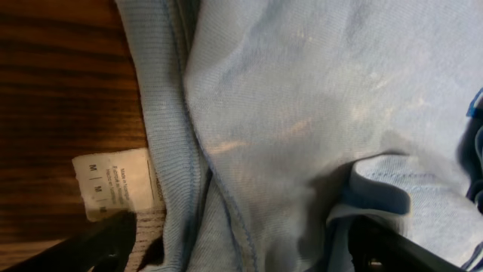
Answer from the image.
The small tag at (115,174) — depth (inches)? About 3.5 inches from the camera.
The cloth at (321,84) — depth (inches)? About 3.8 inches from the camera.
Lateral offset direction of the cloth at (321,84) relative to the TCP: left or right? Right, no doubt.
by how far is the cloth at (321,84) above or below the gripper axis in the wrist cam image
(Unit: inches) Nudge it 1.9 inches up.
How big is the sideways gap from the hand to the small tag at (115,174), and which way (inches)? Best guess: 1.8 inches left.
